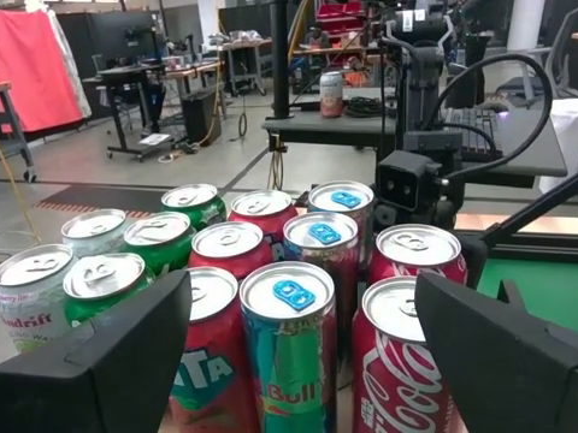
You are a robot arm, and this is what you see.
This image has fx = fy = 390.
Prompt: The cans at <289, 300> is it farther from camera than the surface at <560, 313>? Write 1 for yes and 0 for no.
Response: 0

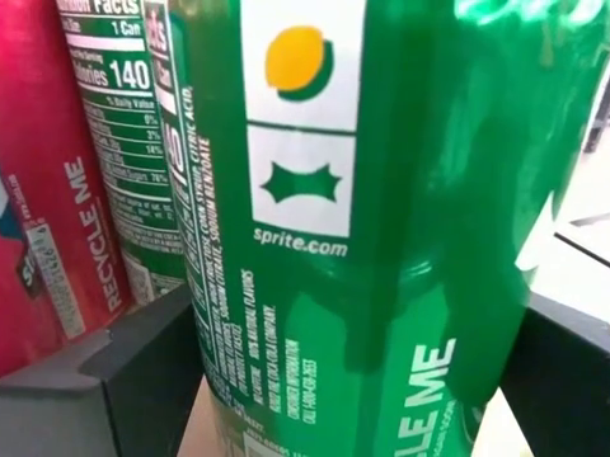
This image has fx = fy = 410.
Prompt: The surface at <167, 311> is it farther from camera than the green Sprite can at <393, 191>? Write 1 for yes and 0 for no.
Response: 1

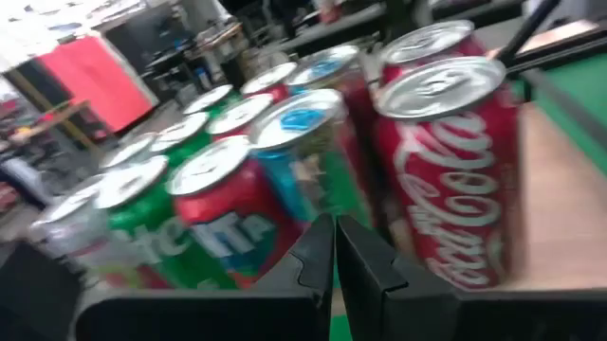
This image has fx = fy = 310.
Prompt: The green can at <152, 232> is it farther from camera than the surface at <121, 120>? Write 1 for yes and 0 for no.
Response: 0

